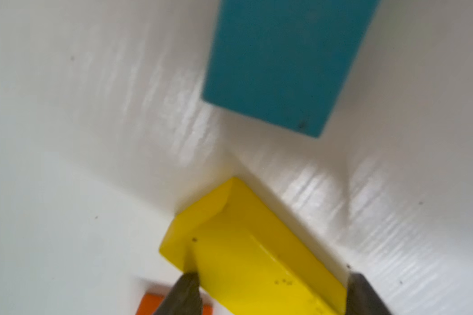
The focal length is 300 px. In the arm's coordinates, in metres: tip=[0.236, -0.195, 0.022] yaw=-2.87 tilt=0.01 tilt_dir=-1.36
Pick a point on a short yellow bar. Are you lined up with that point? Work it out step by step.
Short yellow bar: pixel (243, 233)
Spot straight below the gripper: (273, 288)
Gap right in the image ≈ -0.008 m
Gap up in the image ≈ 0.022 m
Image right, in the arm's axes = (cos(yaw), sin(yaw)) = (cos(-2.87), sin(-2.87)) = (-0.963, -0.268)
Image up, in the arm's axes = (-sin(yaw), cos(yaw)) = (0.268, -0.963)
Move = gap right · image right + gap up · image up = -0.008 · (-0.963, -0.268) + 0.022 · (0.268, -0.963) = (0.014, -0.019) m
New position = tip + move = (0.236, -0.195) + (0.014, -0.019) = (0.250, -0.214) m
Length of the move = √(0.014² + (-0.019)²) = 0.024 m
Lined up (within 0.02 m)? 0.024 ≥ 0.02, so no
